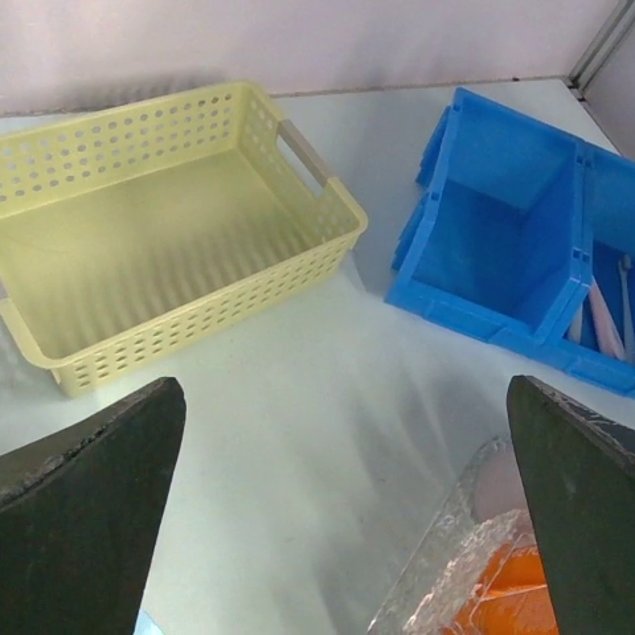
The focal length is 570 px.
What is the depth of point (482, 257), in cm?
64.0
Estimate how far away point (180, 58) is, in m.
0.610
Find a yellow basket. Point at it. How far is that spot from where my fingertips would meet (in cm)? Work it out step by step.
Where the fingertips would meet: pixel (343, 391), depth ≈ 14.9 cm
Yellow basket: pixel (144, 224), depth ≈ 54.5 cm
Ahead = object depth - fingertip depth = 54.5 - 14.9 = 39.6 cm
Right of the fingertips ≈ -19.5 cm
Down from the fingertips ≈ -10.9 cm
Straight-line distance = sqrt(ahead^2 + right^2 + down^2) = sqrt(39.6^2 + (-19.5)^2 + (-10.9)^2) = 45.5 cm
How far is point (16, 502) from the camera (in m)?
0.075
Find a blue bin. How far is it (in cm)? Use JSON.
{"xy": [537, 208], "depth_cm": 65.7}
